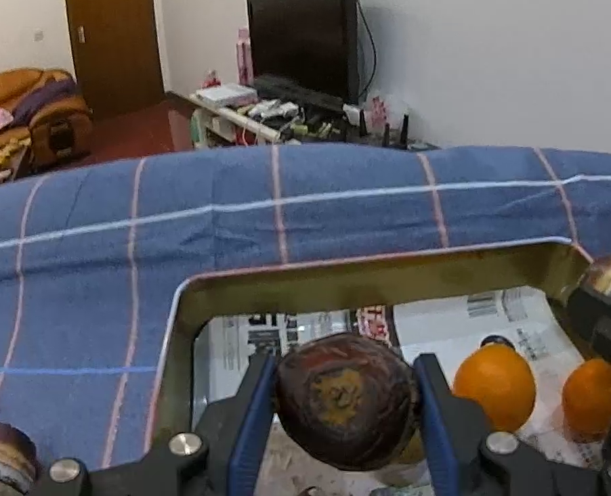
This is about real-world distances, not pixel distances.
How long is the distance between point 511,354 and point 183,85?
13.135 ft

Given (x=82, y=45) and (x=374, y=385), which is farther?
(x=82, y=45)

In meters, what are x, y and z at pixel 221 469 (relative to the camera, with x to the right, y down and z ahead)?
(-0.017, 0.043, 0.071)

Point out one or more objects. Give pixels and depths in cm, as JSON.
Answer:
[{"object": "black television", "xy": [303, 42], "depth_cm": 153.2}, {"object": "tin", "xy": [193, 299], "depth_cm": 18.3}, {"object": "brown wooden door", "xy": [110, 15], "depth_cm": 329.9}, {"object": "round dark fruit", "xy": [345, 407], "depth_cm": 10.0}, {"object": "bed", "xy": [83, 231], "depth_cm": 23.4}]

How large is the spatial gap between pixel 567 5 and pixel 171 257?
3.596 ft

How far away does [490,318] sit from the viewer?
8.04 inches

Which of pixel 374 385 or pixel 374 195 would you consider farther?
pixel 374 195

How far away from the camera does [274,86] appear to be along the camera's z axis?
182.6 cm

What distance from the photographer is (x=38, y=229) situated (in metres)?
0.24

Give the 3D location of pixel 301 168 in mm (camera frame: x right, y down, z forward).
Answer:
(-3, -47, 243)

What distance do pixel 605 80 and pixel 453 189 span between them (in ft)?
2.99

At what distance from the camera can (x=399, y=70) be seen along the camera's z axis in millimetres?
1365

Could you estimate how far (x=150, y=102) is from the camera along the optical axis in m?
3.99

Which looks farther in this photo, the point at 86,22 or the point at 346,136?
the point at 86,22

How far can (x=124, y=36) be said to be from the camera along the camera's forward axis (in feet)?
11.45

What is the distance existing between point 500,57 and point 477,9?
0.545 ft

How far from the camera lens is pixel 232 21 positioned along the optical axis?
2.36 metres

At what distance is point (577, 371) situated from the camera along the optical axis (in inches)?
5.63
